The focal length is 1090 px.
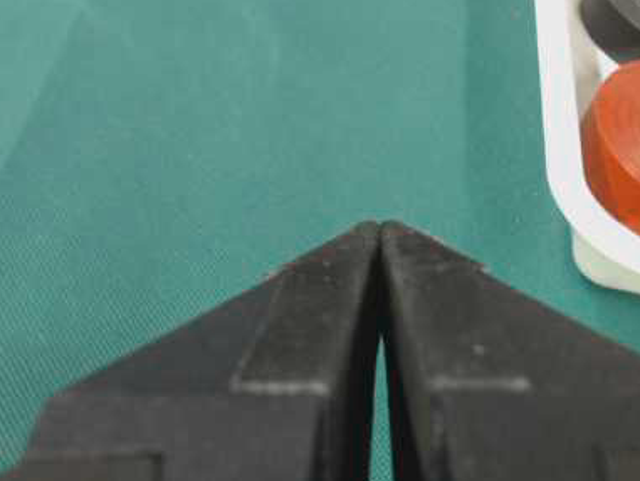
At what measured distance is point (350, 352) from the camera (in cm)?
7.9

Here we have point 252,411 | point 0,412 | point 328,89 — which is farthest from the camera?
point 328,89

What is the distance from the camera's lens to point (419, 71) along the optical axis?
374 millimetres

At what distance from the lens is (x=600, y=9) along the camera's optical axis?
38.5cm

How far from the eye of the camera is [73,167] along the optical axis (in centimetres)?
32.5

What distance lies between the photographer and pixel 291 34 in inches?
14.88

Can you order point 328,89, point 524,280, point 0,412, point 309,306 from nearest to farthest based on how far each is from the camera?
1. point 309,306
2. point 0,412
3. point 524,280
4. point 328,89

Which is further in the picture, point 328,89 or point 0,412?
point 328,89

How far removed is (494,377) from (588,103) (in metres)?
0.319

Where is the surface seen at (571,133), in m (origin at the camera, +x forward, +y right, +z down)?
(0.308, 0.072, -0.030)

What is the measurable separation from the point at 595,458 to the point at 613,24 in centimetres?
34.7

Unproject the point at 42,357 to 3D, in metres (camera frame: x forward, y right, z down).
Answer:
(0.281, -0.070, 0.030)

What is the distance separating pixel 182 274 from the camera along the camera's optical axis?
0.304 meters

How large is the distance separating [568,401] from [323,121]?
0.294 metres

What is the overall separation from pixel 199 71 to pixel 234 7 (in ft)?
0.120

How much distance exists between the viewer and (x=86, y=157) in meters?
0.329

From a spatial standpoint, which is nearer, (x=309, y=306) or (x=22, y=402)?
(x=309, y=306)

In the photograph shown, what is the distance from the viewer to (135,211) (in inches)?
12.48

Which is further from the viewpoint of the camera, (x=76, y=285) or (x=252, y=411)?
(x=76, y=285)

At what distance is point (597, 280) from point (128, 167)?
0.467ft

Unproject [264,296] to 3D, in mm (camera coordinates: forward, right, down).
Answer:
(87, -4, 4)

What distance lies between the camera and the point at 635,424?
60mm

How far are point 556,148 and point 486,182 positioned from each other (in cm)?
4.4
